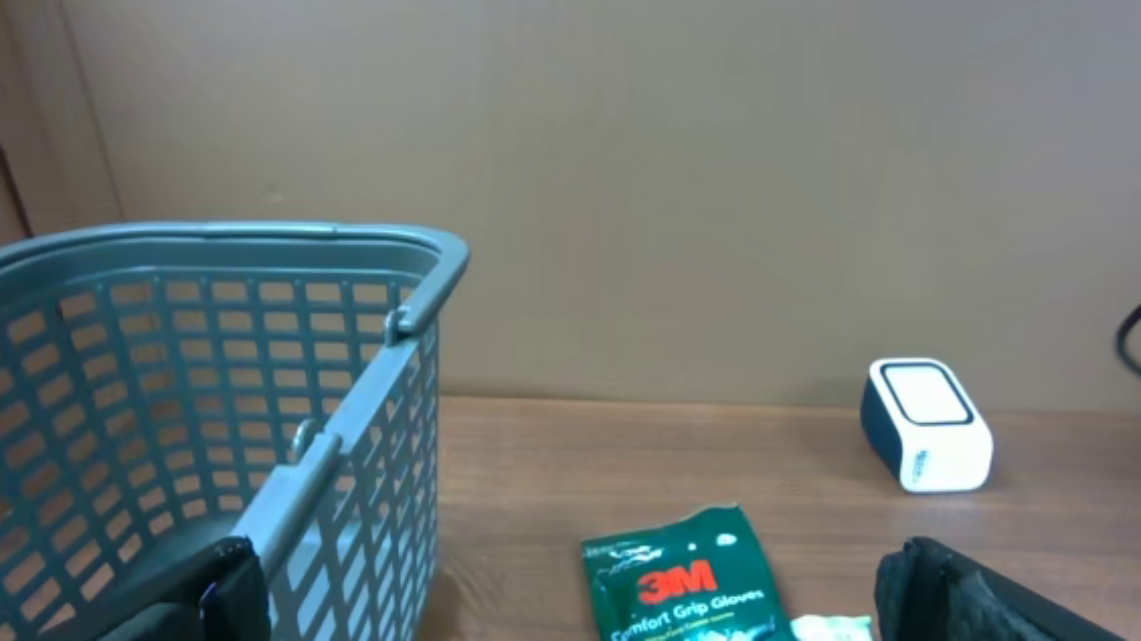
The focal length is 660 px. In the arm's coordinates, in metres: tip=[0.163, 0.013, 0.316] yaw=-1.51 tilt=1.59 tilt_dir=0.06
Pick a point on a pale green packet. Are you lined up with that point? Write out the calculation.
Pale green packet: at (834, 637)
Going straight down, the gripper lands: below the image
Offset right in the image ≈ 0.176 m
Offset up in the image ≈ 0.246 m
Image right, in the arm's axes = (cos(yaw), sin(yaw)) = (cos(-1.51), sin(-1.51)) = (0.061, -0.998)
Image up, in the arm's axes = (-sin(yaw), cos(yaw)) = (0.998, 0.061)
Move = offset right × image right + offset up × image up = 0.176 × (0.061, -0.998) + 0.246 × (0.998, 0.061) = (0.256, -0.161) m
Target = tip + move = (0.163, 0.013) + (0.256, -0.161) = (0.419, -0.148) m
Length of the move = √(0.256² + (-0.161)²) = 0.302 m
Lined up (within 0.02 m)? 0.302 ≥ 0.02, so no
